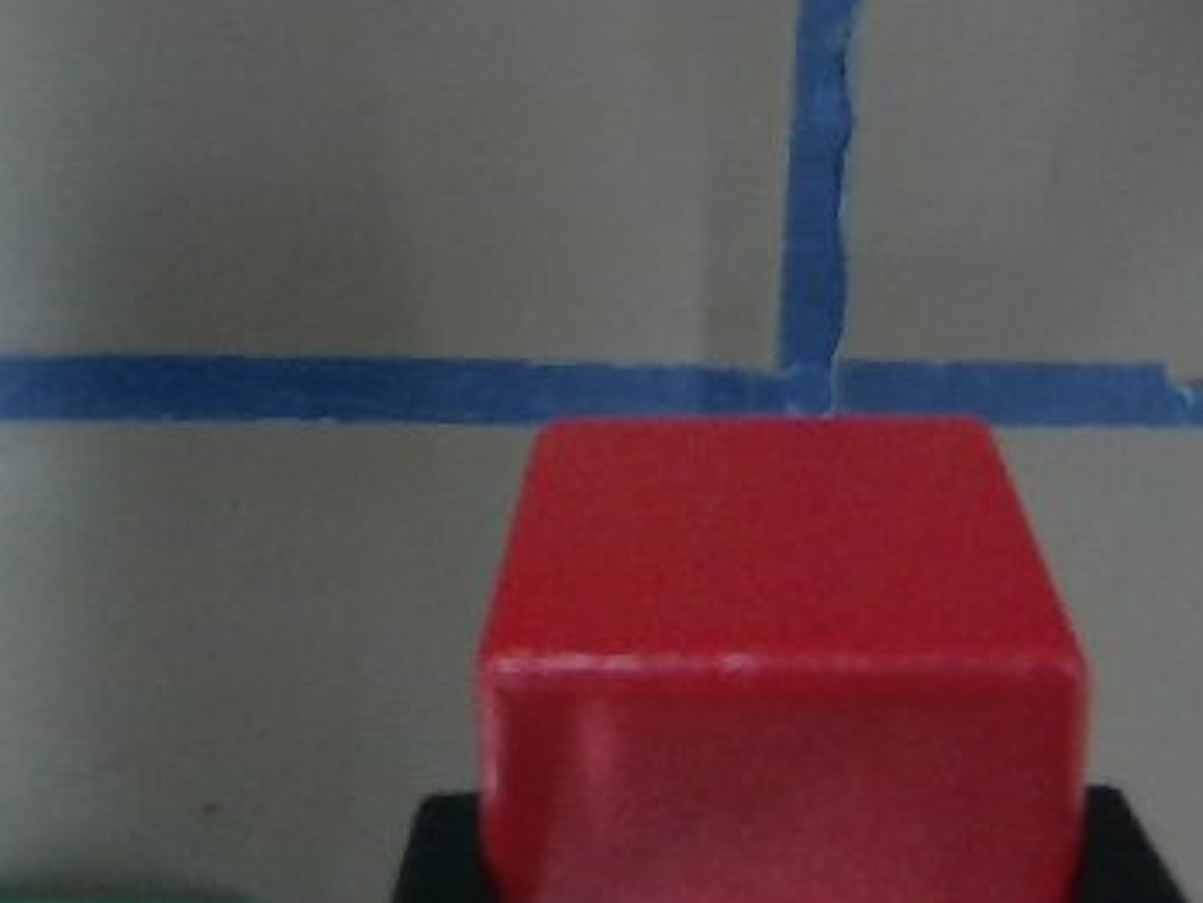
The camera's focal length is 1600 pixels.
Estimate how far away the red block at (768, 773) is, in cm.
13.2
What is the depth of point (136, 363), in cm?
23.0
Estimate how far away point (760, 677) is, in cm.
13.0
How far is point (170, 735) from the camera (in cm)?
24.2
